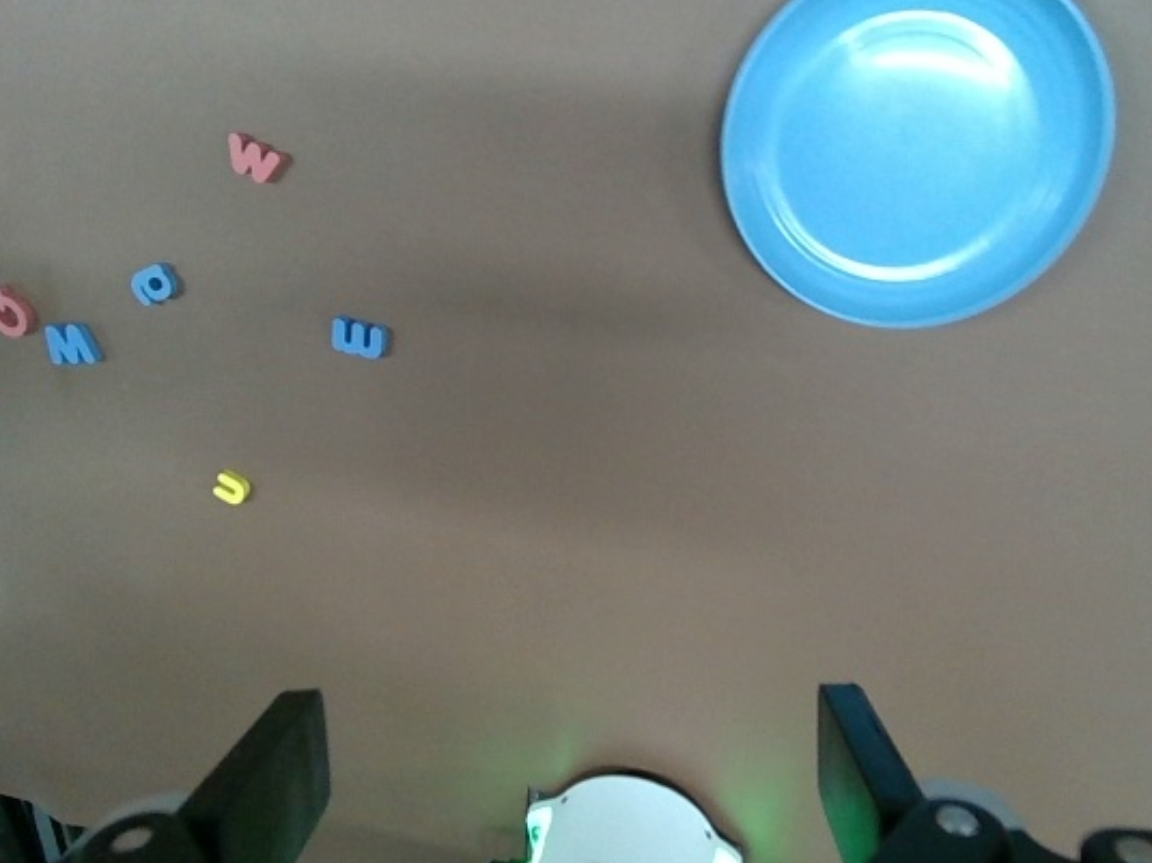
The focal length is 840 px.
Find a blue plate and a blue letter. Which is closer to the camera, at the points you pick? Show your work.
Blue plate: pixel (922, 110), depth ≈ 44.6 cm
Blue letter: pixel (354, 336), depth ≈ 57.0 cm
Comparison: 44.6 < 57.0
Closer to the camera: blue plate
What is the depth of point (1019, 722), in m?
0.596
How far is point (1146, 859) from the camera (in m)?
0.093
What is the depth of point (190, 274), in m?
0.583
